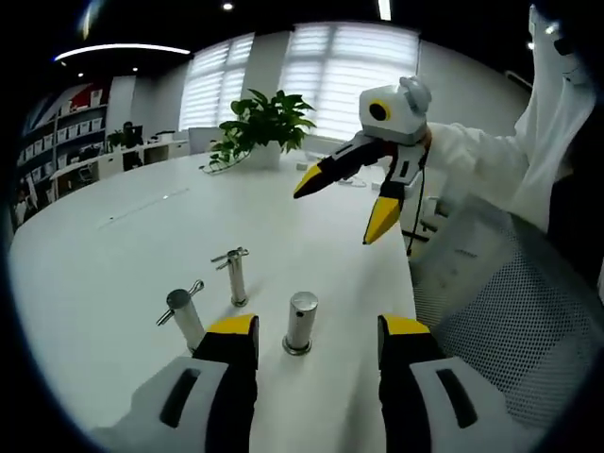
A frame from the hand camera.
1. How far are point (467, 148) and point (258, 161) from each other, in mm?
Just about 782 millimeters.
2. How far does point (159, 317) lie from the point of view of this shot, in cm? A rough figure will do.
Roughly 15 centimeters from the viewpoint.
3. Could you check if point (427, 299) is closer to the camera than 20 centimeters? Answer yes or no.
no
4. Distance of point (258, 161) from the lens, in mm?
About 811 millimeters from the camera.
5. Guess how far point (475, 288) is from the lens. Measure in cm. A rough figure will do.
It's 19 centimeters away.
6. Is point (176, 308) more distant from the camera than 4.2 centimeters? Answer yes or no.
yes
